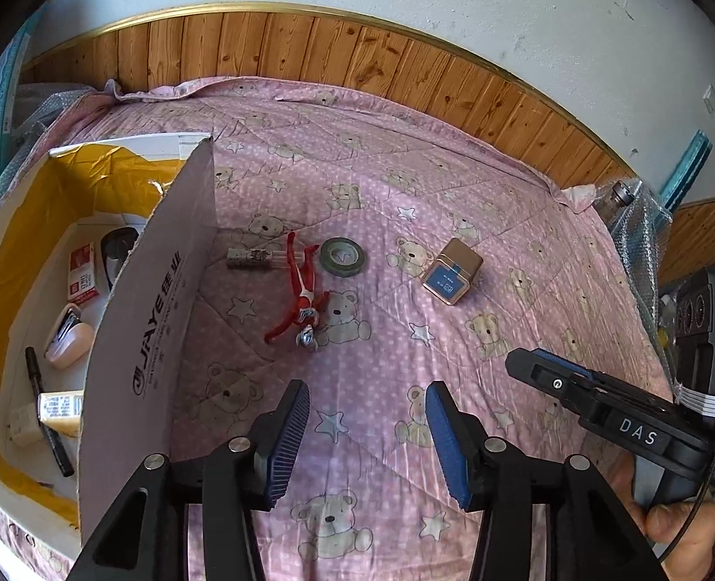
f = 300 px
Who's closer to the camera, the tall white cardboard box wall @ 148,331 or the spot at 316,513?
A) the spot at 316,513
B) the tall white cardboard box wall @ 148,331
-> B
How far does the camera sit from the gold cube box @ 452,271?
A) 12.0 in
B) 24.7 in
-> A
How far from the camera would you say the pink bear-print quilt @ 416,185 is?
A) 32.3 in
B) 10.5 in
C) 6.0 in
D) 18.4 in
-> D
What's the range from the camera to the spot at 495,396?
A) 11.0 in
B) 5.9 in
-> A
Depth reading at the spot at 179,457?
A) 9.9 in
B) 6.9 in
C) 4.8 in
-> B
Order the spot at 257,173 and the spot at 448,104 by distance to the camera: which is closest?
A) the spot at 448,104
B) the spot at 257,173
-> B
